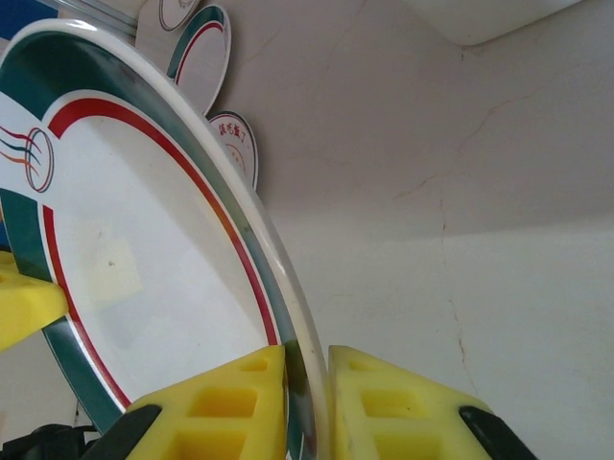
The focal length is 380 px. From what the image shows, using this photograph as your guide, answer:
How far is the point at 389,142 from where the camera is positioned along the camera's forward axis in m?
0.28

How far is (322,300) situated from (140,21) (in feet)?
2.48

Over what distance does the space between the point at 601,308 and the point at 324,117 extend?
242 millimetres

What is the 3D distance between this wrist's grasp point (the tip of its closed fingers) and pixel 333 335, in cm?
20.6

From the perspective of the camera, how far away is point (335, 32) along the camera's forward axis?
0.34 metres

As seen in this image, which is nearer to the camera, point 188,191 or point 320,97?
point 188,191

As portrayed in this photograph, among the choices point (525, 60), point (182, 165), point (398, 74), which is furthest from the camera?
point (398, 74)

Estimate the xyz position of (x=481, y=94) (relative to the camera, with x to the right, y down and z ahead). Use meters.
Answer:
(0.110, -0.085, 0.235)

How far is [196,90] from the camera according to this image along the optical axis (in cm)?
52.0

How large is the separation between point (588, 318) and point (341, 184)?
186 millimetres

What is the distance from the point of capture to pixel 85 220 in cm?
15.6

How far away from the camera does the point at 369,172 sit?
290 mm

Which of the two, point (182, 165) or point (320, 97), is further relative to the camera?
point (320, 97)

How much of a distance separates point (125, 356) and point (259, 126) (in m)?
0.29

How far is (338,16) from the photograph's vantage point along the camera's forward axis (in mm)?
340

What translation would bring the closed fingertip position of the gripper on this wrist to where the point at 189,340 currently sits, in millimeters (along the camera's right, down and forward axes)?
(-47, 10, 53)

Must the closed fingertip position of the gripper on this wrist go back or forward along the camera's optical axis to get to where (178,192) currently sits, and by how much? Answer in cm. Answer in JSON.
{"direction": "forward", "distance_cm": 2.5}

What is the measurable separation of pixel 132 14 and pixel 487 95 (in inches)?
32.92

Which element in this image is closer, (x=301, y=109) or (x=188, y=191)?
(x=188, y=191)

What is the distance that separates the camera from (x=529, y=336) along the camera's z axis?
0.20 metres

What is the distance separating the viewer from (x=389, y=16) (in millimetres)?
297

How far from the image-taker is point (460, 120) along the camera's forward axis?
0.795ft

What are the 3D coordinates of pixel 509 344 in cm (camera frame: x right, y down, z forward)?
(11.2, 6.3, 20.4)

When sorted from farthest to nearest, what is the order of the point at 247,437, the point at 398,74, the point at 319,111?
1. the point at 319,111
2. the point at 398,74
3. the point at 247,437

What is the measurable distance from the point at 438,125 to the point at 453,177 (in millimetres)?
40

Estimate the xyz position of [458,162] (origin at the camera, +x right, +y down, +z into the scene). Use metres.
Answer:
(0.098, -0.043, 0.240)

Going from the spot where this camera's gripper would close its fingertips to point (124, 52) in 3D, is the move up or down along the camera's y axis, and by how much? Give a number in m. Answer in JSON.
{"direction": "up", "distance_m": 0.070}
